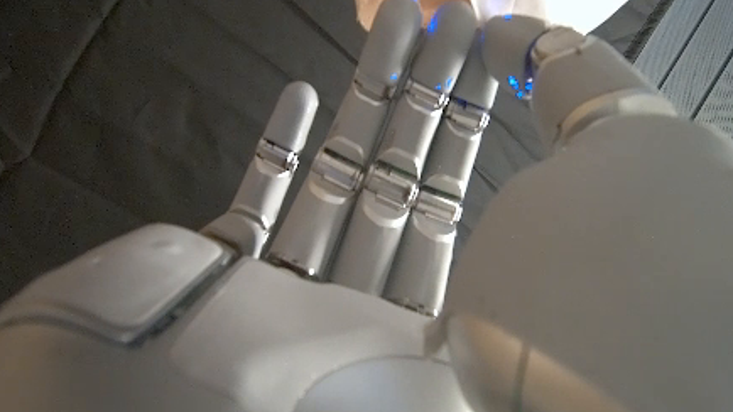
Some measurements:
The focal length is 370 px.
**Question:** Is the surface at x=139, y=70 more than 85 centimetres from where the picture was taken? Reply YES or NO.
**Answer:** NO

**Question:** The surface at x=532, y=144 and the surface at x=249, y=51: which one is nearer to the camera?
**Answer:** surface at x=249, y=51

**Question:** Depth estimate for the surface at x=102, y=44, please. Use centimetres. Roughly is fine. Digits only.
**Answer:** 52

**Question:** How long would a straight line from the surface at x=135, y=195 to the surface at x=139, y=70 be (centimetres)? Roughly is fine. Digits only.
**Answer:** 16

